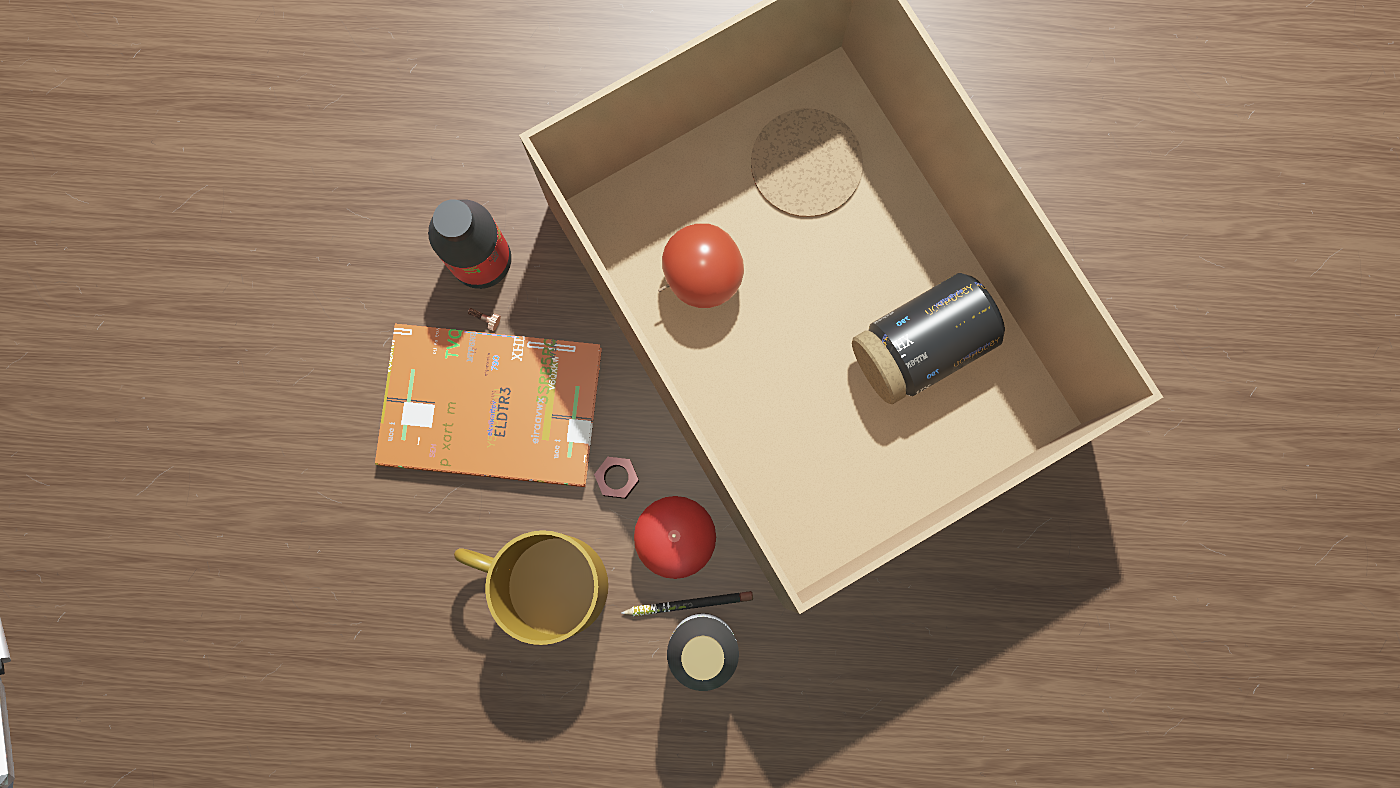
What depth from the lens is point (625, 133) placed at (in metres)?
0.990

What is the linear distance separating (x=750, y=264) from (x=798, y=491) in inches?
7.84

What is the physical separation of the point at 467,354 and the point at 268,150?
0.261 metres

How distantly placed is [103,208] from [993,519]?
81.1 cm

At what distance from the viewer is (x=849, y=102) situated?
107.1 centimetres

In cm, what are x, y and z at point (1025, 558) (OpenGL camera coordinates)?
(27.1, -13.7, -101.5)

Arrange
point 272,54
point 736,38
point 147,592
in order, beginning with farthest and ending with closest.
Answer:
point 272,54 > point 147,592 > point 736,38

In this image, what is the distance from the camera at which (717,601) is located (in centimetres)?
100.3

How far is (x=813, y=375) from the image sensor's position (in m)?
1.035

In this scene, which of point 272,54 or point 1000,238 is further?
point 272,54

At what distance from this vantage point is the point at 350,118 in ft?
3.522

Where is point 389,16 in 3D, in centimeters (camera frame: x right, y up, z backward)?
(-27.7, 33.7, -108.7)

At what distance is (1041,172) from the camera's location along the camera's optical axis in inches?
41.90

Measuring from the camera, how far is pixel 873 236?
1053 mm

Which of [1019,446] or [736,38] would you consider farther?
[1019,446]

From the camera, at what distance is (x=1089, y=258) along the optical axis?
105.3 cm

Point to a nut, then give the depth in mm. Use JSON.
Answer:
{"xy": [606, 468], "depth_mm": 1010}

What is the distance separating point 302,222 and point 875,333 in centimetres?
50.3
